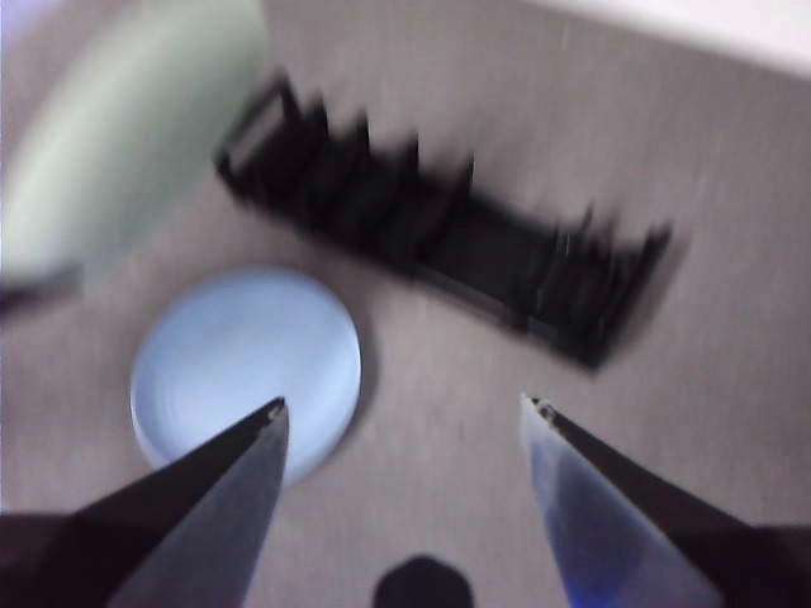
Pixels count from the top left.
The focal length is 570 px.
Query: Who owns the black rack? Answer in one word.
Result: Unknown
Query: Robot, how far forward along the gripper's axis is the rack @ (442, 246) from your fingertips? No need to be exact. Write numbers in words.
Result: forty-one centimetres
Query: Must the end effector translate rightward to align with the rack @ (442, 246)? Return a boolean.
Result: true
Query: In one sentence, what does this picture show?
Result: It shows a robot gripper's fingers over a greyish-brown surface with a black slotted rack, a light blue round dish and a blurry pale green object.
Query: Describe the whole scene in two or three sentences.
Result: A blurry view looks down on a greyish-brown surface holding a black rack with upright dividers and a round, light blue dish. A pale green rounded object, badly out of focus, fills the upper left. Two gripper fingers reach in from the bottom of the frame.
